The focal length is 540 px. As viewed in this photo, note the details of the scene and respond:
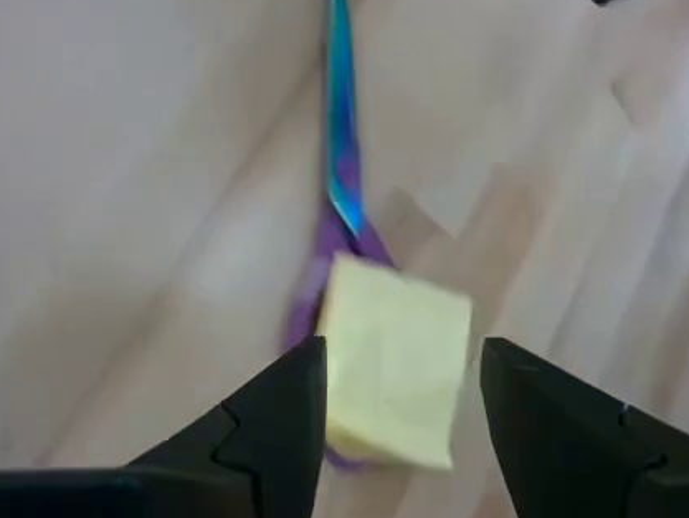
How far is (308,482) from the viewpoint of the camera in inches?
3.28

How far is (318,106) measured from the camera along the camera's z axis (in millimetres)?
217

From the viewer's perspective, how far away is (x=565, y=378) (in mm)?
84

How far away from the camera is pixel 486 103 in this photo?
0.261 m

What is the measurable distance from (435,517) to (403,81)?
0.656ft

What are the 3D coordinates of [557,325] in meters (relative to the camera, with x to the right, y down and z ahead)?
(0.116, 0.036, 0.287)

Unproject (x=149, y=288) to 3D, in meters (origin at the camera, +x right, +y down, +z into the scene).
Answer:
(-0.067, 0.010, 0.187)

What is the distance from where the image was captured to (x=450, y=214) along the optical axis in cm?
25.0

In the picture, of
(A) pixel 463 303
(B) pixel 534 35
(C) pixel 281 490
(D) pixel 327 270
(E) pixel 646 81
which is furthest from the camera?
(E) pixel 646 81

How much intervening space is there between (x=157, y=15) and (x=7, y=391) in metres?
0.133

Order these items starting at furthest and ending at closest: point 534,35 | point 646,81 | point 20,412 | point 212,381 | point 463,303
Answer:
point 646,81 → point 534,35 → point 463,303 → point 212,381 → point 20,412

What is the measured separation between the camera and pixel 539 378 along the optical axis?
0.273 ft

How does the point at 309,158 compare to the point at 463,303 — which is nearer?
the point at 309,158

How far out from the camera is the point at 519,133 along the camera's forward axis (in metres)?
0.272

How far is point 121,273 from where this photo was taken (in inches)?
7.18

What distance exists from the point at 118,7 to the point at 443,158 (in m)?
0.144

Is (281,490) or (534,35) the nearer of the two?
(281,490)

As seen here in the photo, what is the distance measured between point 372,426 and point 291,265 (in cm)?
7.0

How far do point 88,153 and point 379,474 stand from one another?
17.1 cm

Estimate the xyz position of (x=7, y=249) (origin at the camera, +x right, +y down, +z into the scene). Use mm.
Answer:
(-104, -3, 166)

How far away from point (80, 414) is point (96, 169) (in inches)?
3.18

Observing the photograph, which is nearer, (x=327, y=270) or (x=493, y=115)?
(x=327, y=270)

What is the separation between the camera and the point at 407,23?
0.238 metres
